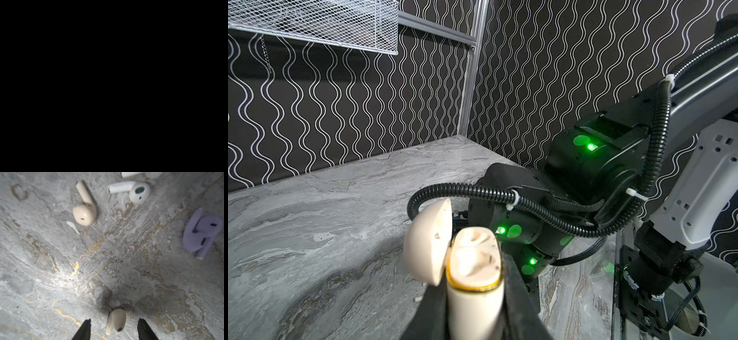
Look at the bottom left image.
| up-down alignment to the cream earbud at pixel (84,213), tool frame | Up by 8.1 centimeters. |
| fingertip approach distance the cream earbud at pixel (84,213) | 2.9 centimeters. |
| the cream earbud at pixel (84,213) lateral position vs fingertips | Left by 2.1 centimeters. |
